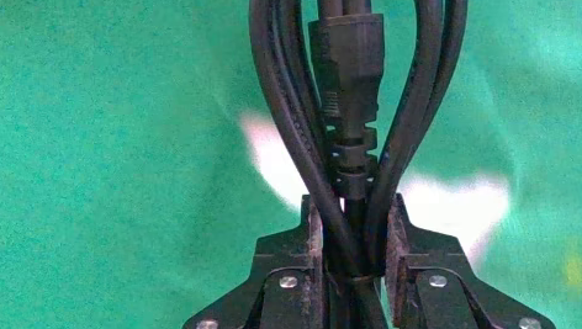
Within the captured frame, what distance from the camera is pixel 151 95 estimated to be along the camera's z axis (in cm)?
22.6

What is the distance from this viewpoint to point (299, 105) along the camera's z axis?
0.453 ft

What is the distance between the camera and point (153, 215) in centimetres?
23.5

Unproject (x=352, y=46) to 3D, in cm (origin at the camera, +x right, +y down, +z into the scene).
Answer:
(1.5, -2.8, 13.2)

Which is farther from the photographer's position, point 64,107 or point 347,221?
point 64,107

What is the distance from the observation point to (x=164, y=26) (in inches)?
8.67

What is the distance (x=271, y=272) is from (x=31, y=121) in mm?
168

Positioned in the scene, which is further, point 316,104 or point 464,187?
point 464,187

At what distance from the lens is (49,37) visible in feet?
0.769

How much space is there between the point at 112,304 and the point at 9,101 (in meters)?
0.101

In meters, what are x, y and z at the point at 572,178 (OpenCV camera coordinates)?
(0.101, 0.005, 0.187)

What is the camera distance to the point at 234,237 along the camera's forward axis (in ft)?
0.743

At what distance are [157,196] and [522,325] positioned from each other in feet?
0.546

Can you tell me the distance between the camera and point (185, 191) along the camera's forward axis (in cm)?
22.9

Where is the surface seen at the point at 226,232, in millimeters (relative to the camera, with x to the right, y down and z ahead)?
(-27, 29, 227)

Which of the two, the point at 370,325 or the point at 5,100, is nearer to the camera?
the point at 370,325

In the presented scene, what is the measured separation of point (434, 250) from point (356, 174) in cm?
2.8

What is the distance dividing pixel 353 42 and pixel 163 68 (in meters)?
0.113

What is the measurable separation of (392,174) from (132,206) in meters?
0.138

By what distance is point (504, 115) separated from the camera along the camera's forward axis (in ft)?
0.623

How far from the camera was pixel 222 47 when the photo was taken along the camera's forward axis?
0.215 m
